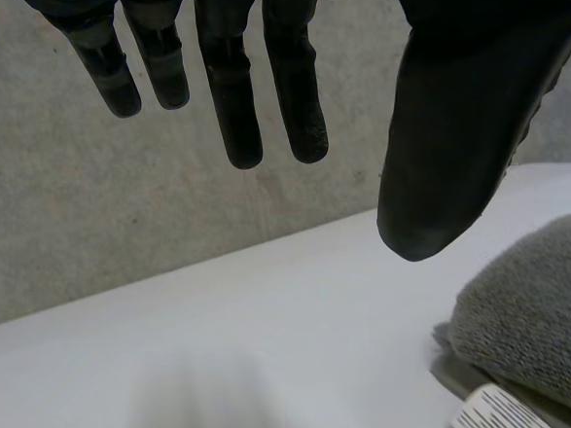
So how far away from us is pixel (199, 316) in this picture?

The distance from the camera to pixel (199, 316) is 18.7 in.

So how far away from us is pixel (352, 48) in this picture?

The distance from the camera to pixel (352, 48) is 28.0 in.

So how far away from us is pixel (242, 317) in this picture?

The distance from the camera to pixel (242, 317) is 18.2 in.

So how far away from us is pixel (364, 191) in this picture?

The distance from the camera to pixel (364, 191) is 30.0 in.

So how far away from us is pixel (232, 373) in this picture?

The distance from the camera to pixel (232, 373) is 14.8 in.

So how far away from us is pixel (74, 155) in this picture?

The distance from the camera to pixel (74, 155) is 23.0 in.

